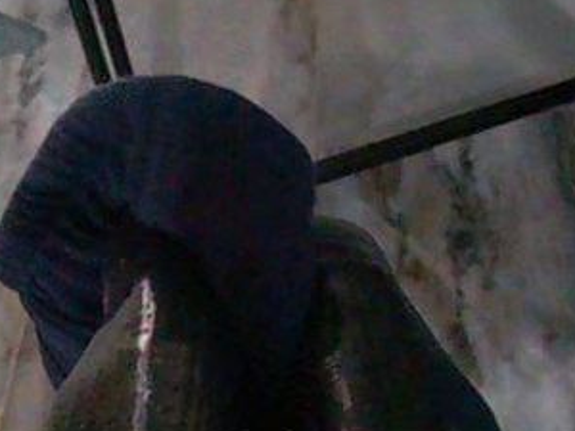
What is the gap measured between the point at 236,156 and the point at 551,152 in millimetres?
866

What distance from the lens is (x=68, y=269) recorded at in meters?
0.089

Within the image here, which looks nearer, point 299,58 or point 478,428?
point 478,428

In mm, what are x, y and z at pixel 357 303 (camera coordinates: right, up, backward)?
(6, -7, -66)

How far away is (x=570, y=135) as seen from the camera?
2.942ft

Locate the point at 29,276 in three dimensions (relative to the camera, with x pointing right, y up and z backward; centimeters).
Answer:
(-3.2, -0.8, -9.3)

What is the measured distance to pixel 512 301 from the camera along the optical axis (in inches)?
31.00

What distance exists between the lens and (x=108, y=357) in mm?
61

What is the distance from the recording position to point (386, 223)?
834 mm

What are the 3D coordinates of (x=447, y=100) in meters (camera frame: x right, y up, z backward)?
(0.183, 0.134, -0.921)

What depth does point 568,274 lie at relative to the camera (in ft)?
2.640

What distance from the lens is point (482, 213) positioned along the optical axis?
842 millimetres

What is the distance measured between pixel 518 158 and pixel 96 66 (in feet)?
1.560

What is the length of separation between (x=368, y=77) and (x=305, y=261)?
35.15 inches

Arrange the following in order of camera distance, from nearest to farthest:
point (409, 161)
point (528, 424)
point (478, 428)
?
point (478, 428) < point (528, 424) < point (409, 161)

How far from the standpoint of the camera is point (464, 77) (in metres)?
0.939

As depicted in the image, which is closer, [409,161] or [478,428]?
[478,428]

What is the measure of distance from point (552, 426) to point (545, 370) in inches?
2.06

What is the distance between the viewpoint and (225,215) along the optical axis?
0.069 meters

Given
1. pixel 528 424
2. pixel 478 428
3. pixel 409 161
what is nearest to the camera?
pixel 478 428

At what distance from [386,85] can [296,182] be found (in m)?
0.881

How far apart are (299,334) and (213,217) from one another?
0.013 m

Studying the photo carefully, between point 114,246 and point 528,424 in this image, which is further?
point 528,424
